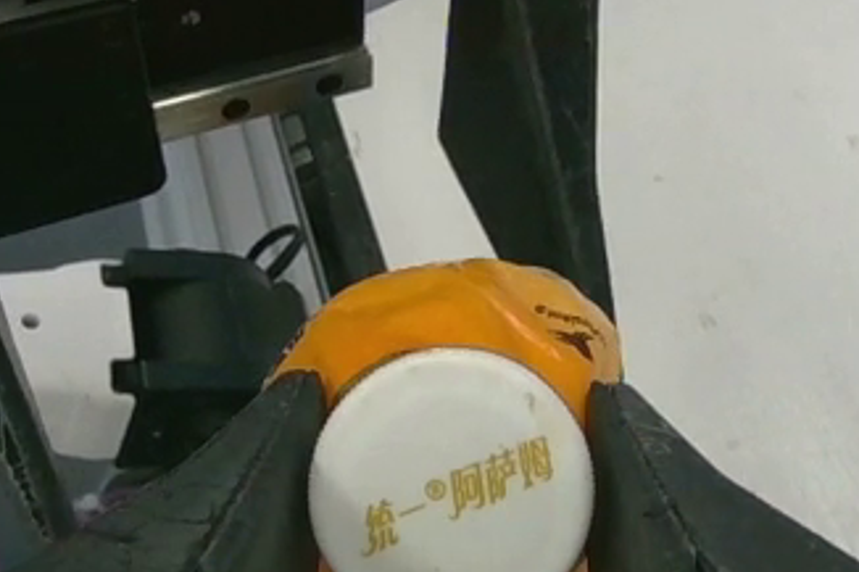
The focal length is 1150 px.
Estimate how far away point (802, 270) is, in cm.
54.0
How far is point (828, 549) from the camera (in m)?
0.090
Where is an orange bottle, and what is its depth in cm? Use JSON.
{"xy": [457, 351], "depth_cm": 12.4}
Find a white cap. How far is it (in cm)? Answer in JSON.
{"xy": [449, 483], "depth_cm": 11.8}
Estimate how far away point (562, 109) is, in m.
0.193
